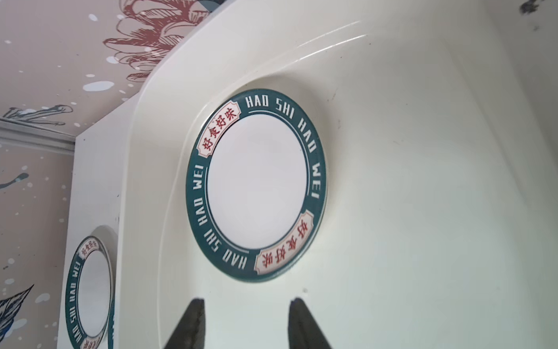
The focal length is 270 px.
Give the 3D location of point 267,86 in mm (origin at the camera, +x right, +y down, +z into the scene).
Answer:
(-14, -90, 289)

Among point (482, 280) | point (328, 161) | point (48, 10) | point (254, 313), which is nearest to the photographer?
point (482, 280)

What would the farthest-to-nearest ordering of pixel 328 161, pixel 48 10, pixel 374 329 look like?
1. pixel 48 10
2. pixel 328 161
3. pixel 374 329

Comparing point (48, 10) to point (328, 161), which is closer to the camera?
point (328, 161)

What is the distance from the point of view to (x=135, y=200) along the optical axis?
0.928ft

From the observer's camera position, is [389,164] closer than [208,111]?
Yes

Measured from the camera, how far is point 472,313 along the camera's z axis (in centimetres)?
18.9

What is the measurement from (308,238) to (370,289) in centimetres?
5.7

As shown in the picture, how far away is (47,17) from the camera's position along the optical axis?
0.316 m

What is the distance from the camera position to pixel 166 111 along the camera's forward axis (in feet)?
1.012

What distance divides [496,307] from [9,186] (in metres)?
0.816

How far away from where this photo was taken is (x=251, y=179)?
279mm

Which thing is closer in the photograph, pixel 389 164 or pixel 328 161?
pixel 389 164

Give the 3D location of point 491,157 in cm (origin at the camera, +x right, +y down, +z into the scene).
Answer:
(13.7, -1.1, 19.4)

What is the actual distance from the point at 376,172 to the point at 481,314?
10.3cm

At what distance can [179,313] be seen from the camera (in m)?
0.295

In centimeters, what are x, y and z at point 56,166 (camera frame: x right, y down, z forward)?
(-56.7, -2.0, 61.4)

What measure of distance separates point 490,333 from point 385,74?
0.177 metres

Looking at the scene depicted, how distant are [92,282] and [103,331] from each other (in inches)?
3.52

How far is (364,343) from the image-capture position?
0.221 metres

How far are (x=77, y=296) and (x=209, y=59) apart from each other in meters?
0.501

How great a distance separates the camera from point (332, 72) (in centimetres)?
25.6

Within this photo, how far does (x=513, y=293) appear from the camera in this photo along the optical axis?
18.0 cm
